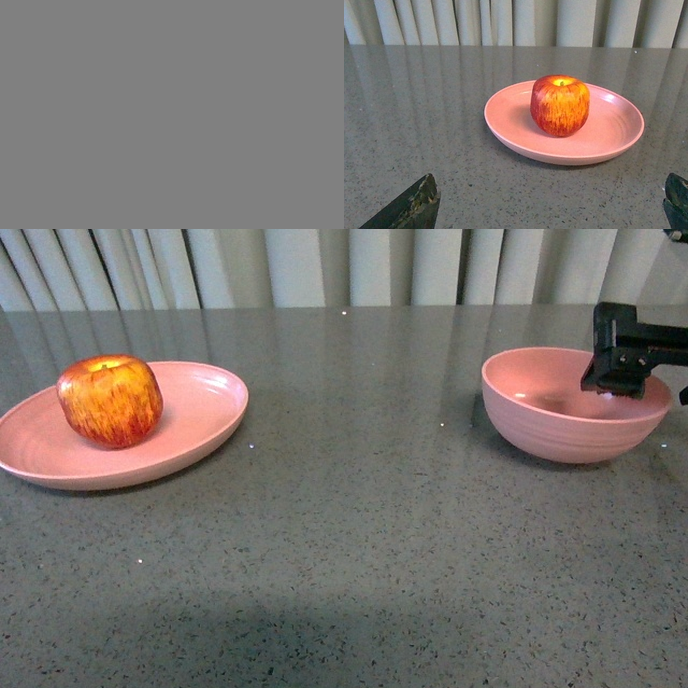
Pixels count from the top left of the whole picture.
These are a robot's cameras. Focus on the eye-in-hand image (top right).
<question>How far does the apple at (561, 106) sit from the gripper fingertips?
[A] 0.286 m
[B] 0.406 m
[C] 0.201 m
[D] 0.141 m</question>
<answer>C</answer>
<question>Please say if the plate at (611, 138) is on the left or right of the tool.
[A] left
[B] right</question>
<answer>B</answer>
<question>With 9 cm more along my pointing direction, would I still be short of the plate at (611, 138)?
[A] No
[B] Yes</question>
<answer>B</answer>
